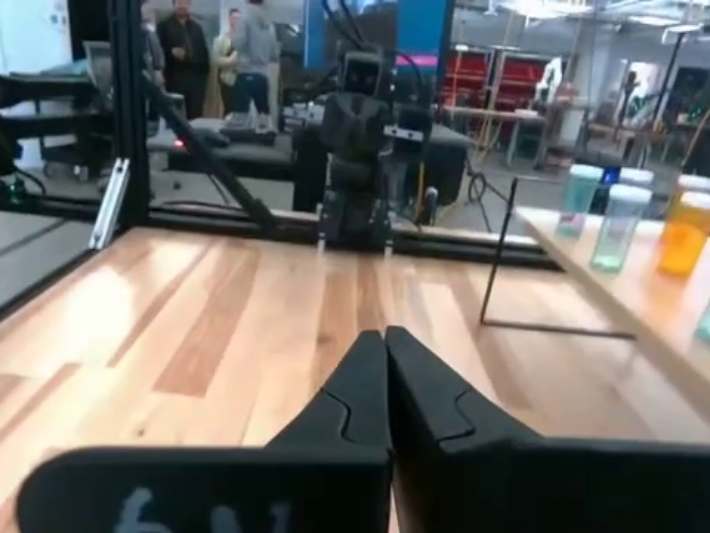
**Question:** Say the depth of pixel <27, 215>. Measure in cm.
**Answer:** 79.5

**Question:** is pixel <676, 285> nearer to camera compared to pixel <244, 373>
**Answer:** Yes.

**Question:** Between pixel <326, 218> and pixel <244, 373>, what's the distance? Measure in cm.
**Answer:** 38.8

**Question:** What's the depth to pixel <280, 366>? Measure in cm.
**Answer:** 45.8

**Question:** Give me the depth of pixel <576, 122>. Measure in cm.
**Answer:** 483.2

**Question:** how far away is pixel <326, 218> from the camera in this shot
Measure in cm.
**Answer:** 77.9

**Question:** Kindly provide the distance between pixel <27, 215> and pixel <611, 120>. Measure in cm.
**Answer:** 505.0

